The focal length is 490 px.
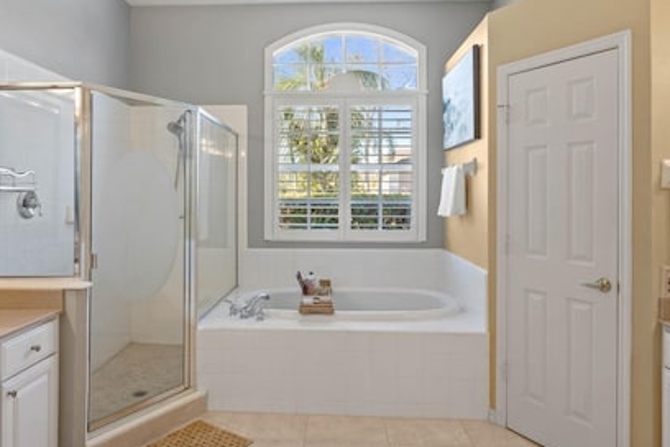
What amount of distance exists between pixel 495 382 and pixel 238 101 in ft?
9.54

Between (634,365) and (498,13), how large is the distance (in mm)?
1944

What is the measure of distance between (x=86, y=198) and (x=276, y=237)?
2.01 m

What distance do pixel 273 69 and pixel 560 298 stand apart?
2875 mm

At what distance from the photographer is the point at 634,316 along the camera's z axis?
2.32 metres

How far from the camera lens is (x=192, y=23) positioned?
13.4 feet

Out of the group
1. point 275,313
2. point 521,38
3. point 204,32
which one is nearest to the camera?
point 521,38

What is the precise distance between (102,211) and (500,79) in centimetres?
234

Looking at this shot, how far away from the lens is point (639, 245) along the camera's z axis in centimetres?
227

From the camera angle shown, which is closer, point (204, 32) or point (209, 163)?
point (209, 163)

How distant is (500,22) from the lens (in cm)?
277

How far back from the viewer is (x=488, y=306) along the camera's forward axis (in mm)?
2994

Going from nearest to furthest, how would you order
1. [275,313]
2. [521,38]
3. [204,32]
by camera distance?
[521,38]
[275,313]
[204,32]

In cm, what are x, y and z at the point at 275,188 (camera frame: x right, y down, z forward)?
(-53, -32, 421)

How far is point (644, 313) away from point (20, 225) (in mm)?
3056

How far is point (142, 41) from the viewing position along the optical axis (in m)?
4.09

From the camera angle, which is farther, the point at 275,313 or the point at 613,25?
the point at 275,313

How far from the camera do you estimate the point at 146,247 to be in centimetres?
298

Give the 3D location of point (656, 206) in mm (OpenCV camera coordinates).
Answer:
(1402, -86, 2210)

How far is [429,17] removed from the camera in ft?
13.3

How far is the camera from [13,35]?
249 centimetres

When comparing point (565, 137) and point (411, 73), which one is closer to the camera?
point (565, 137)

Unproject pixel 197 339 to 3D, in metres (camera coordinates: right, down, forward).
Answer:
(-0.85, 0.70, 3.02)
